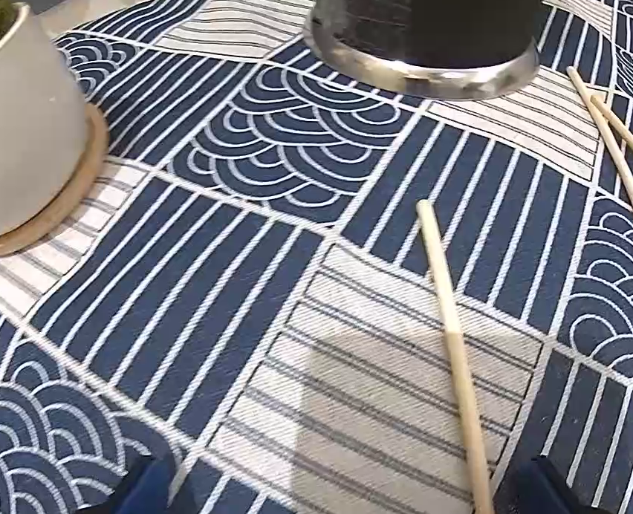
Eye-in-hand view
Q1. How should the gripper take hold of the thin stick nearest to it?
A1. Gently, around the middle, across its width

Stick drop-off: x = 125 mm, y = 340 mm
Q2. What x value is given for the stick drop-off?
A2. The x value given for the stick drop-off is 125 mm.

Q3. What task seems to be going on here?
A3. The gripper seems to be about to pick up a thin wooden stick from the table.

Q4. The single chopstick at [472, 443] — depth? [cm]
A4. 10.8 cm

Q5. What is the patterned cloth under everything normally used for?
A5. Covering and protecting a table

Q6. Let me check the distance from the blue-and-white patterned tablecloth at [193, 317] to the single chopstick at [472, 443]. [cm]
A6. 8.7 cm

Q7. From this vantage point, how far off is the surface at [88, 235]? [cm]
A7. 15.1 cm

Q8. Say the depth of the blue-and-white patterned tablecloth at [193, 317]. [cm]
A8. 13.2 cm

